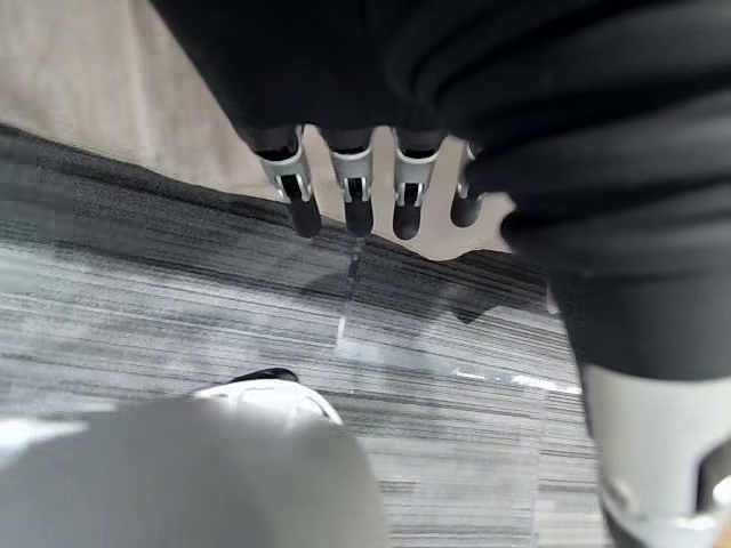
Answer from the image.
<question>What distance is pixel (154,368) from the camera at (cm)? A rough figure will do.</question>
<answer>53 centimeters</answer>
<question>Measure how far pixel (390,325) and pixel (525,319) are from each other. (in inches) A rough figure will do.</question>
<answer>12 inches</answer>
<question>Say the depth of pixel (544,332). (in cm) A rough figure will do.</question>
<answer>72 centimeters</answer>
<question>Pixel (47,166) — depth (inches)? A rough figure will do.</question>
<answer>20 inches</answer>
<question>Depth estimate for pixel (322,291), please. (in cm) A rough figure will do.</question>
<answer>59 centimeters</answer>
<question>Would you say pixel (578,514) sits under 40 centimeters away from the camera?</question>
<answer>No</answer>
